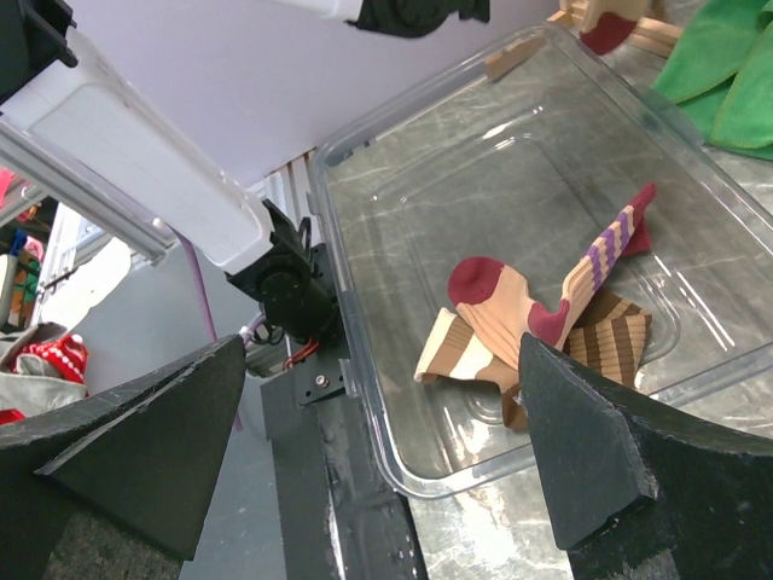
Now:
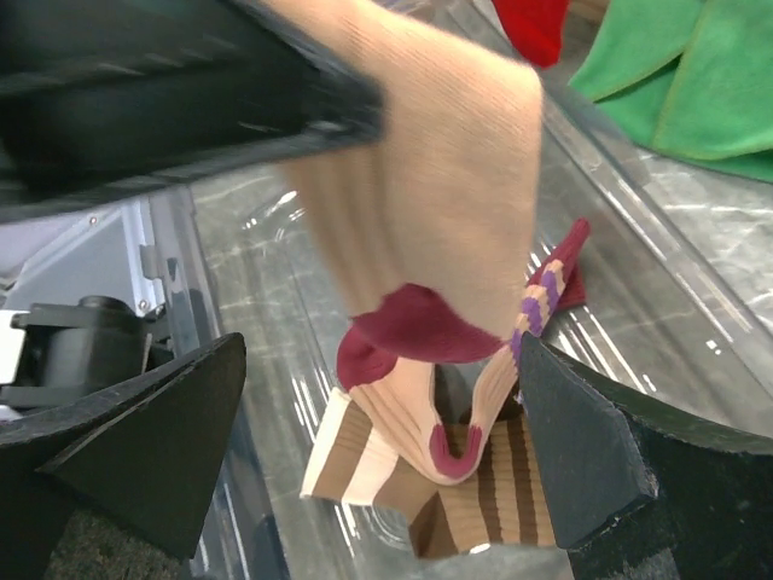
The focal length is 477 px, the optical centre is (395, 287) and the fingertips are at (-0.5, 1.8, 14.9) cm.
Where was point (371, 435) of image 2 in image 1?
[472, 338]
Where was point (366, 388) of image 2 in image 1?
[470, 307]
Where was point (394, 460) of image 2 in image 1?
[490, 357]
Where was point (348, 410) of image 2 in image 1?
[454, 322]
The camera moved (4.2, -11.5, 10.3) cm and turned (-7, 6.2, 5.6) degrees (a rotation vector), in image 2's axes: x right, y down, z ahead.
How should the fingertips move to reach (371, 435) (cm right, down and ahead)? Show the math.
Same point in image 1: (472, 338)
Lens distortion: small
Corrected for the turn = (472, 338) rotated by (7, -6.2, -5.6) degrees = (421, 274)
Disparity in y = 274 − 435 = -161 px
Pixels from centre = 274 − 287 = -13 px
Depth = (focal length × move down − pixels from centre × move ahead) ÷ disparity = (477 × (-11.5) − (-13) × 10.3) ÷ (-161) = (-5485.5 − (-133.9)) ÷ (-161) = -5351.6 ÷ (-161) = 33.2 cm
Right of the camera = (x − centre x) × depth ÷ focal length = (371 − 395) × 33.2 ÷ 477 = -1.7 cm
Down from the camera = (y − centre y) × depth ÷ focal length = (435 − 287) × 33.2 ÷ 477 = 10.3 cm
From the fingertips = (right, down, depth) − fingertips = (-1.7, 10.3, 33.2) − (-0.5, 1.8, 14.9) = (-1.2, 8.5, 18.3) cm
Between the fingers? no
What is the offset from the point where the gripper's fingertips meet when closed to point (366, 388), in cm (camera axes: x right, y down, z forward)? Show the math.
Same point in image 1: (470, 307)
Lens distortion: small
Corrected for the turn = (470, 307) rotated by (7, -6.2, -5.6) degrees = (417, 244)
Disparity in y = 244 − 388 = -144 px
Pixels from centre = 244 − 287 = -43 px
Depth = (focal length × move down − pixels from centre × move ahead) ÷ disparity = (477 × (-11.5) − (-43) × 10.3) ÷ (-144) = (-5485.5 − (-442.9)) ÷ (-144) = -5042.6 ÷ (-144) = 35.0 cm
Right of the camera = (x − centre x) × depth ÷ focal length = (366 − 395) × 35.0 ÷ 477 = -2.1 cm
Down from the camera = (y − centre y) × depth ÷ focal length = (388 − 287) × 35.0 ÷ 477 = 7.4 cm
From the fingertips = (right, down, depth) − fingertips = (-2.1, 7.4, 35.0) − (-0.5, 1.8, 14.9) = (-1.6, 5.6, 20.1) cm
Between the fingers? no
